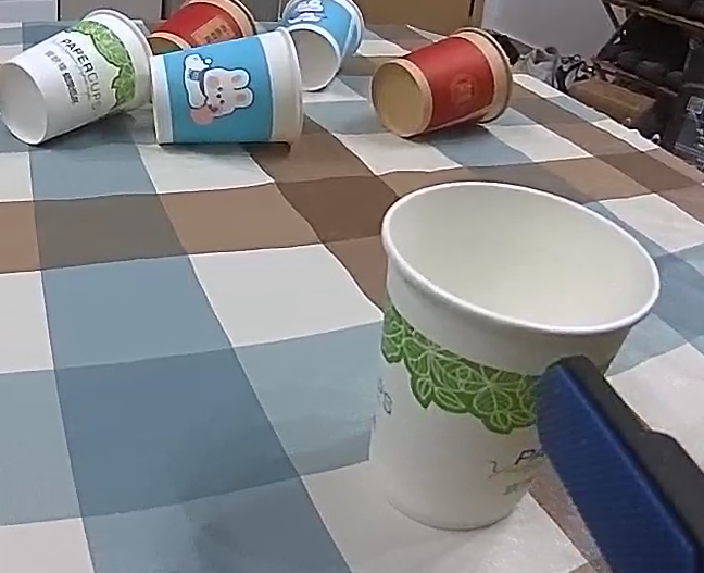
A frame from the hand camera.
> What's the range from the camera to the spot at pixel (64, 13)?
About 1.618 m.
> Please report the distance between the lens and the spot at pixel (196, 27).
About 0.436 m.
> distance camera the spot at pixel (682, 2)
About 1.723 m.
> how far away is the spot at pixel (515, 277) from the camera in this shot
About 0.199 m.
> From the viewpoint of this shot, is the spot at pixel (401, 1) under 5.1 m away?
Yes.
